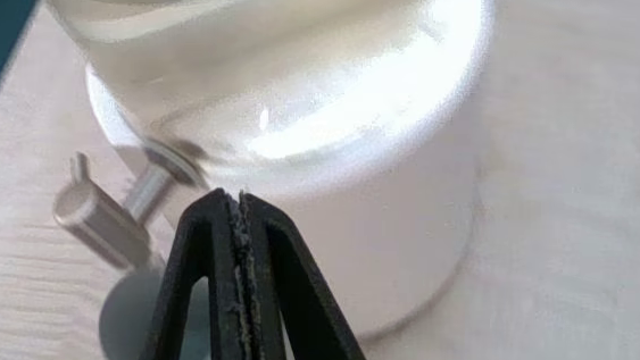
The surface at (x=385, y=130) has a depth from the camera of 340 millimetres.
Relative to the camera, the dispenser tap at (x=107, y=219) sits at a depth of 332 millimetres.
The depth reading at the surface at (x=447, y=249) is 492 millimetres.
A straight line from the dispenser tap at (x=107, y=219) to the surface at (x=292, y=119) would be 97 millimetres long.
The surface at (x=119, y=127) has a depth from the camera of 368 millimetres.
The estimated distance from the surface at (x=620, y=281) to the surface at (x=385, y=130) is 273 millimetres.
